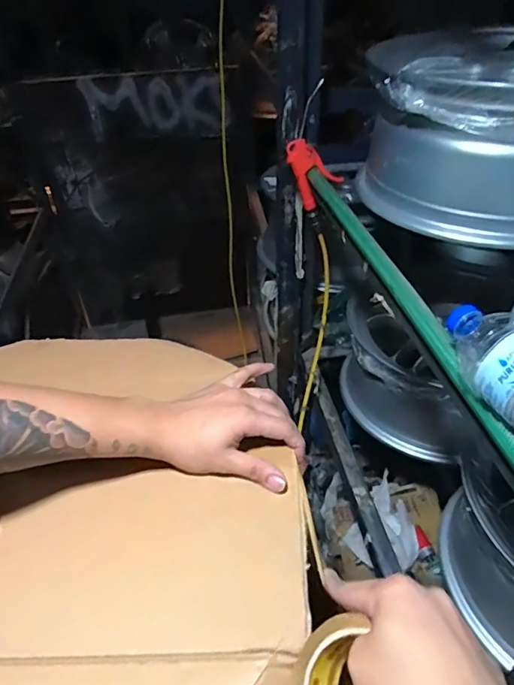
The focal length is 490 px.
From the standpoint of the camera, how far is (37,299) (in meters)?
2.155

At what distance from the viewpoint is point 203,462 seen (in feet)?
1.472

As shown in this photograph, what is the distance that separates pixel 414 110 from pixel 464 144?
8.6 centimetres

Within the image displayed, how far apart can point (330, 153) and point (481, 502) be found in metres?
0.777

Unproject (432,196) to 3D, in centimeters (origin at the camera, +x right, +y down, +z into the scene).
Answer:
(27.5, -22.9, 77.6)

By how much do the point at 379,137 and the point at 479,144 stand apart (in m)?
0.219

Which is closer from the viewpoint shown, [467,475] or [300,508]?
[300,508]

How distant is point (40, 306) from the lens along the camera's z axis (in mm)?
2167

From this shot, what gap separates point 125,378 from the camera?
0.612 m

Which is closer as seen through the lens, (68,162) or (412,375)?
(412,375)

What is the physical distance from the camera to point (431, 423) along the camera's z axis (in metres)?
1.119

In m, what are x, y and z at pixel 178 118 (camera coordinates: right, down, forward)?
(-0.337, -0.963, 2.123)

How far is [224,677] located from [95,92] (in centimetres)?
224.1

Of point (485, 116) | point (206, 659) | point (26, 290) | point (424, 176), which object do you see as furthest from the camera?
point (26, 290)

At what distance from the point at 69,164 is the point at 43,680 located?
2.290 meters

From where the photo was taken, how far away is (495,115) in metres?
0.641

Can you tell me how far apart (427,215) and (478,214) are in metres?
0.075

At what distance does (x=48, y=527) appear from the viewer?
1.439 feet

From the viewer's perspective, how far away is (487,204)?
28.95 inches

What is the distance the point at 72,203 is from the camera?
6.802 ft

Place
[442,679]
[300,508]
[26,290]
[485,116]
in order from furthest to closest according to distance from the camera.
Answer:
[26,290] → [485,116] → [300,508] → [442,679]

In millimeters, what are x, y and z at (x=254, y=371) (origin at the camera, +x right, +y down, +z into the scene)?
(-3, 31, 529)

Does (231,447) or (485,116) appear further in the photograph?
(485,116)
